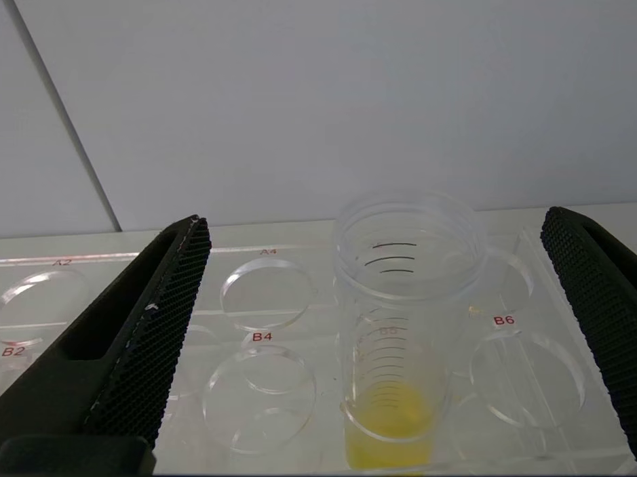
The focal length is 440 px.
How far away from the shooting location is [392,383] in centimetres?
14.6

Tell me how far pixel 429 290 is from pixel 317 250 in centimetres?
8.8

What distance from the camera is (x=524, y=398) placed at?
0.183 meters

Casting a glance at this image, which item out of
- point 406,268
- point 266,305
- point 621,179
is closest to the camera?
point 266,305

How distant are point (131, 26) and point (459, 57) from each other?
154 mm

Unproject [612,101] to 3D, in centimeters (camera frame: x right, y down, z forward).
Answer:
(16.3, -7.6, 23.5)

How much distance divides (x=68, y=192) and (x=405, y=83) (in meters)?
0.199

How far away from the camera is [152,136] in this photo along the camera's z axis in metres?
0.238

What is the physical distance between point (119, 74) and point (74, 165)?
6.4 cm

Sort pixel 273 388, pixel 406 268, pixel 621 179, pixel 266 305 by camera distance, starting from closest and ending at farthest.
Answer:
pixel 273 388 < pixel 266 305 < pixel 406 268 < pixel 621 179

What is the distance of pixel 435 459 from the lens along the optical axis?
163mm

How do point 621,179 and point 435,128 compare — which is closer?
point 435,128

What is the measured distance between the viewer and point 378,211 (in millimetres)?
274

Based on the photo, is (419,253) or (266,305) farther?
(419,253)

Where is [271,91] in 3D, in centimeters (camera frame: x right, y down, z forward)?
(-2.3, -7.4, 22.4)

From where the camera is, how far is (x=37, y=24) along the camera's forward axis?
199mm

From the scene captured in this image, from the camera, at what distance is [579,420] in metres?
0.175

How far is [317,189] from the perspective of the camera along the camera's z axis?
26.6cm

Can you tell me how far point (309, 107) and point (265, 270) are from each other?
0.298 ft

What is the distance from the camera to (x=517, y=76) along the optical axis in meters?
0.223

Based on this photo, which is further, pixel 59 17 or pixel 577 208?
pixel 577 208

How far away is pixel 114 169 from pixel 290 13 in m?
0.129

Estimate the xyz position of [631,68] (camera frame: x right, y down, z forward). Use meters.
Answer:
(0.165, -0.089, 0.223)
